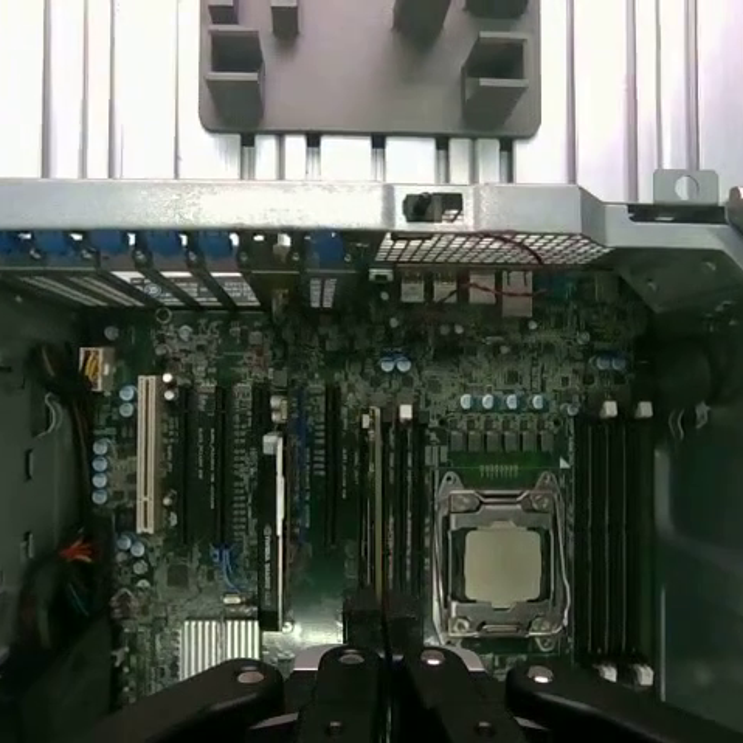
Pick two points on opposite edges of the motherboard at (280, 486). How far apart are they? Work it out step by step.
Actual size: about 27.5 cm
Edges: (92, 500), (580, 464)
Apparent size = sqrt((580 - 92)^2 + (500 - 464)^2) = 489 px
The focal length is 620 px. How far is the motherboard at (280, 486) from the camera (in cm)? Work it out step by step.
Distance from the camera = focal length * actual size / apparent size = 620 * 27.5 / 489 = 34.9 cm
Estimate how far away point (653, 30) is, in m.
0.385
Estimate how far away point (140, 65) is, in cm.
37.1
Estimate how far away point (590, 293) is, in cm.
34.3
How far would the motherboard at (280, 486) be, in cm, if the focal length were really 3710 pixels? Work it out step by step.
Distance from the camera = focal length * actual size / apparent size = 3710 * 27.5 / 489 = 208.6 cm
